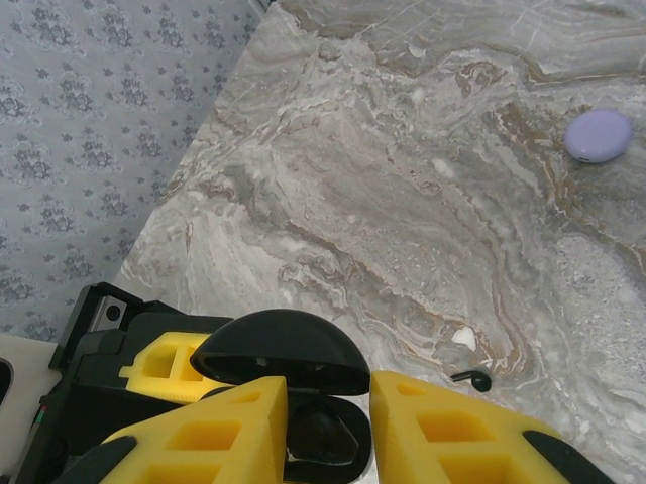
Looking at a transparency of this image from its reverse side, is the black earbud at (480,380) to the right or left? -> left
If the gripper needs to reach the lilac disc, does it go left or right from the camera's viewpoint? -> right
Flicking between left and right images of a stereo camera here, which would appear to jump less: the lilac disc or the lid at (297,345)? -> the lilac disc
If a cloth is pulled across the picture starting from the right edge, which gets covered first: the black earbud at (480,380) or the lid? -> the black earbud
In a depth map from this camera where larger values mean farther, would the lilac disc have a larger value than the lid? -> yes
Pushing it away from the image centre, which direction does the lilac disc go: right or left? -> right
